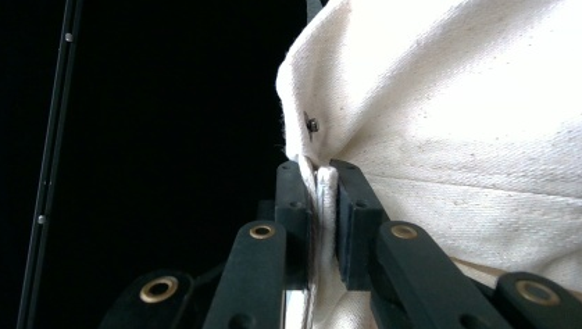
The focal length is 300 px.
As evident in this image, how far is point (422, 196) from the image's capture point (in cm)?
15.3

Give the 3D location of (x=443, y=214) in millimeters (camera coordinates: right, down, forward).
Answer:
(74, 24, 146)

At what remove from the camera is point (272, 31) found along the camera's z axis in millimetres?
1260

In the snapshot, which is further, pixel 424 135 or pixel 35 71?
pixel 35 71

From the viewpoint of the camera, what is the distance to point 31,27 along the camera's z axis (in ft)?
2.58

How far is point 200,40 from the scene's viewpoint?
107.4 cm

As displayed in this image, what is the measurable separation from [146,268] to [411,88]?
113.7 centimetres

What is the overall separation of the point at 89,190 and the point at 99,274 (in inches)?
10.97

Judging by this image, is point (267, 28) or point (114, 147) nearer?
point (114, 147)

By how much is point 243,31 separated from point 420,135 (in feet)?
3.83

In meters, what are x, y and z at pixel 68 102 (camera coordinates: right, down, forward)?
(-0.637, -0.179, 0.856)

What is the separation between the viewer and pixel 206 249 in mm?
1178

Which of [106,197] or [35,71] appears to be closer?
[35,71]

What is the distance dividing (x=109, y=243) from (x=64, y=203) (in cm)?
18.5

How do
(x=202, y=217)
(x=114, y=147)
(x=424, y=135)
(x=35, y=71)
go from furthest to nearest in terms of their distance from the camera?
(x=202, y=217) → (x=114, y=147) → (x=35, y=71) → (x=424, y=135)

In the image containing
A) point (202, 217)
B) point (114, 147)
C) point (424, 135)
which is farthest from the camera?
point (202, 217)

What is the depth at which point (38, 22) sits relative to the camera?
79.3 cm

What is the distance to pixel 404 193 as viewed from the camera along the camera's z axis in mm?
158

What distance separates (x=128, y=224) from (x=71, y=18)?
2.072 ft

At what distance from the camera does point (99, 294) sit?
0.98m

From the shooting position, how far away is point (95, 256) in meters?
0.95

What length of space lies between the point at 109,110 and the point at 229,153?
436 millimetres

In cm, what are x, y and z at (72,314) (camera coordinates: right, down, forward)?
(-68.4, 47.1, 93.7)
